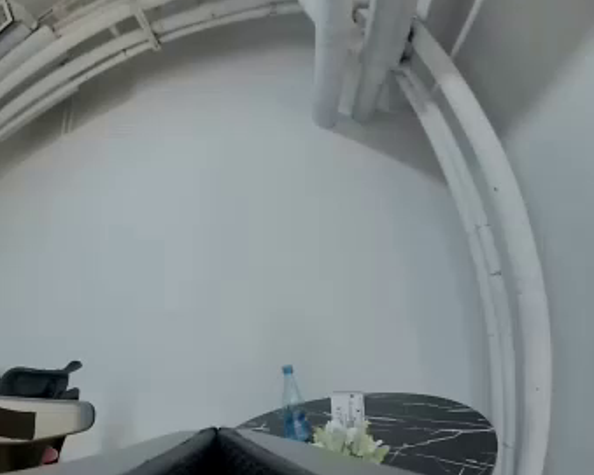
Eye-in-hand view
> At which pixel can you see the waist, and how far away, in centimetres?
waist not found
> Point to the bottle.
(291,400)
